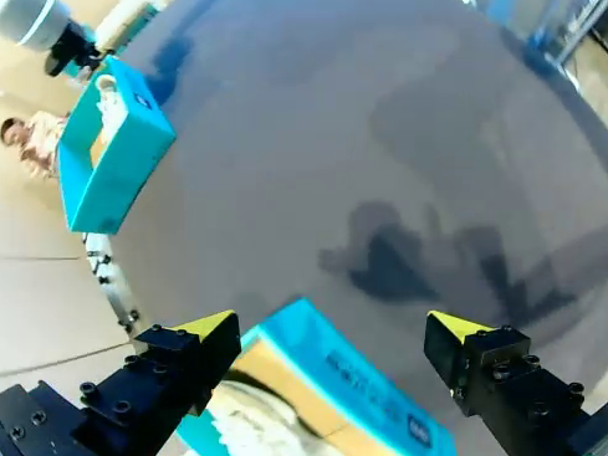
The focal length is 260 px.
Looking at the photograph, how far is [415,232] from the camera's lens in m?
0.337

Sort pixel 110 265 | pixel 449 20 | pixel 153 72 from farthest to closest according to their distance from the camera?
pixel 110 265 → pixel 153 72 → pixel 449 20

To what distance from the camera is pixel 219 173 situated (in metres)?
0.440

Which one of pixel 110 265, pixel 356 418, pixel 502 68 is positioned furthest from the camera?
pixel 110 265

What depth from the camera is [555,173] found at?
0.265 meters

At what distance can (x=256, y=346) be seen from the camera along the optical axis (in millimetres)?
398

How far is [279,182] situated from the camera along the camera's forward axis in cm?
40.3

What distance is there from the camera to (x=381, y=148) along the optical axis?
1.172 feet

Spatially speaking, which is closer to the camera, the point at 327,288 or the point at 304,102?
the point at 327,288

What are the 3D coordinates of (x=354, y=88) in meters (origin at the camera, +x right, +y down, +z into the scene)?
(0.078, -0.223, 0.374)

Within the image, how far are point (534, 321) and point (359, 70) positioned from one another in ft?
1.638

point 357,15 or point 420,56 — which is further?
point 357,15

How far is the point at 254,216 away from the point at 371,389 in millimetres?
305

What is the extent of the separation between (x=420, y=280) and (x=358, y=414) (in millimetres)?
198

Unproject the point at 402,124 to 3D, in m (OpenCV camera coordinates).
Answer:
(0.143, -0.153, 0.349)

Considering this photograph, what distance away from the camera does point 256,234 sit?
1.345 feet

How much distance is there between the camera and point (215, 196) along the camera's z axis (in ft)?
1.440

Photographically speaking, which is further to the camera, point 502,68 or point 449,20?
point 449,20

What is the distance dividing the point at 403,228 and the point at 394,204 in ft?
0.115

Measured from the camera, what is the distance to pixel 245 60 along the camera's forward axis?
447 millimetres

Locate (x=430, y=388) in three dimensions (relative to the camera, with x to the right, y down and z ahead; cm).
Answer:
(18.6, 25.1, 31.5)

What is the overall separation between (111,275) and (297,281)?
205.1 cm

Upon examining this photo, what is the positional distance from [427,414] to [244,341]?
12.53 inches
